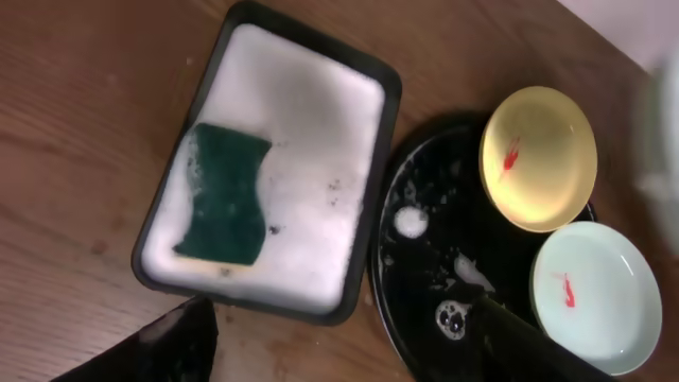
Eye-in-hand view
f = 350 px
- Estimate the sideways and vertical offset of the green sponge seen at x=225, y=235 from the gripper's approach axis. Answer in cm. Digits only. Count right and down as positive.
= [-9.8, 8.8]
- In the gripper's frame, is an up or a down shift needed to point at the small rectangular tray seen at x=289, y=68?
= up
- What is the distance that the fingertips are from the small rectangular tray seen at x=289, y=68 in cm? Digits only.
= 30.5
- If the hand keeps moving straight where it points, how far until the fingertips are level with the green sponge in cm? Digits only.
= 17.3
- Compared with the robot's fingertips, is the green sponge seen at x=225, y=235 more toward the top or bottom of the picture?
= top
